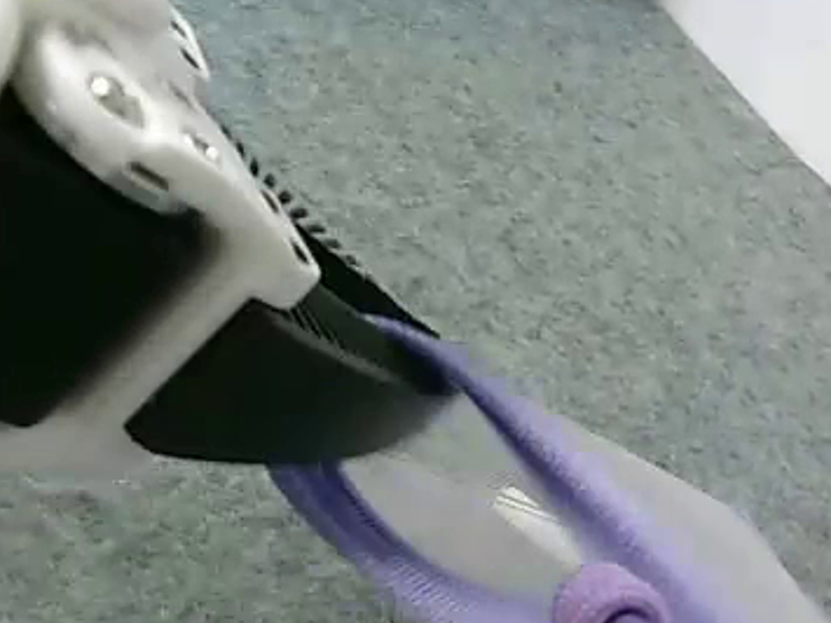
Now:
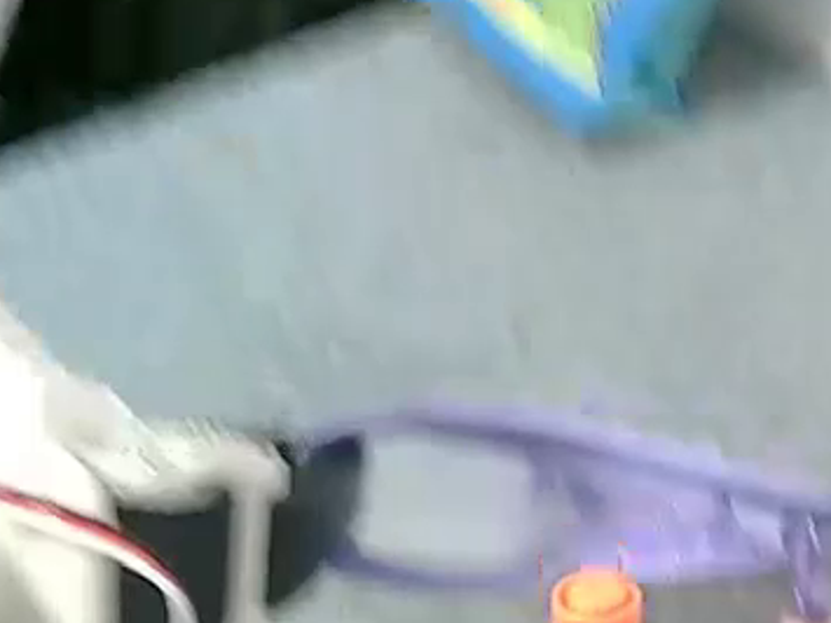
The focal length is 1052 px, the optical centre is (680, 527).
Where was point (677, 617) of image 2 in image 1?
hidden
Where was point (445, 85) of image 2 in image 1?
out of view
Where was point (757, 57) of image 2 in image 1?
out of view
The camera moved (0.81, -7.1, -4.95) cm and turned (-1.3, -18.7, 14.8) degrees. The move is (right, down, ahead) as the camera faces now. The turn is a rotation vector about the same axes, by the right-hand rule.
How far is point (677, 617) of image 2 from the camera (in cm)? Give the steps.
Same point in image 1: hidden, so can't triangulate
Estimated depth ≈ 41.2 cm
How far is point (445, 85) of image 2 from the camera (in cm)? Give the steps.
Same point in image 1: out of view, so can't triangulate
Estimated depth ≈ 62.0 cm
